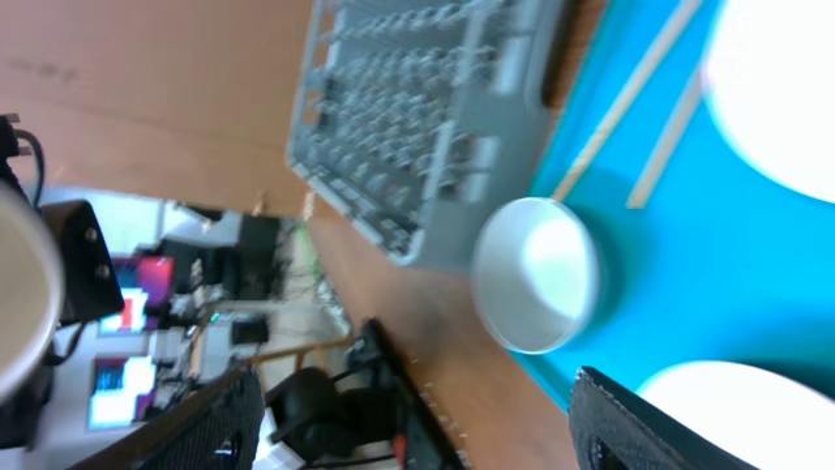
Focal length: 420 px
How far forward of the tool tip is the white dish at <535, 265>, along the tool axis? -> ~26.0 centimetres
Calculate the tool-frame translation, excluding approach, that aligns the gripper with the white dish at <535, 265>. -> 10.7 centimetres right, 11.2 centimetres down
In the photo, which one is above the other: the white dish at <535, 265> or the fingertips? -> the white dish at <535, 265>
